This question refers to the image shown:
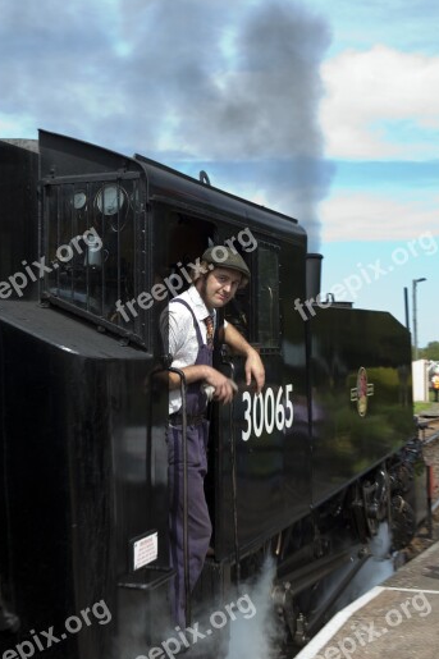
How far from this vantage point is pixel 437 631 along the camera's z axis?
484 cm

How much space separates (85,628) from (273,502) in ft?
6.07

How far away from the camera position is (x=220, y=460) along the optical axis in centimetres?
384

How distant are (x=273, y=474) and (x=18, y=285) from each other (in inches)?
77.4

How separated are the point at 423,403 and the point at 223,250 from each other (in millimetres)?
19128

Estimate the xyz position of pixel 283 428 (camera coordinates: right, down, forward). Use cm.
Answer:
(34, 52, 464)

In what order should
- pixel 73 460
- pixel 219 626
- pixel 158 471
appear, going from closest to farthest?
pixel 73 460 → pixel 158 471 → pixel 219 626

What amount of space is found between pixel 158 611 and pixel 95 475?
65 centimetres

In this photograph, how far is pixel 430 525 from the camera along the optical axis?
29.8 ft

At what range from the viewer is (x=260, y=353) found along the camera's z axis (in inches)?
168

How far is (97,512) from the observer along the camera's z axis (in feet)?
9.09

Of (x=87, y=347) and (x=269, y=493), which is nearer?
(x=87, y=347)

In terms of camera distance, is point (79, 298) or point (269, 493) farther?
point (269, 493)

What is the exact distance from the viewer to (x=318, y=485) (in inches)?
208

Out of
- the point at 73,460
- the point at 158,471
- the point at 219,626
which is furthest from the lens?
the point at 219,626

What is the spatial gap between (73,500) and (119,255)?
0.90 m

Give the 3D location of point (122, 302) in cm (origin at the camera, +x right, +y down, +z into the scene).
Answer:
(-35, -10, 313)

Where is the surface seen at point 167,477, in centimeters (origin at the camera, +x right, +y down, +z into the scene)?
(-20, 56, 330)

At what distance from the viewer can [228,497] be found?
3.88 meters

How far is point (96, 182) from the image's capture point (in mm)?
3129

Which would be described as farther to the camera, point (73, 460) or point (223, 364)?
point (223, 364)

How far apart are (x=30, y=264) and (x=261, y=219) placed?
158 centimetres

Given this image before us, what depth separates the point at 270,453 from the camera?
4454 millimetres
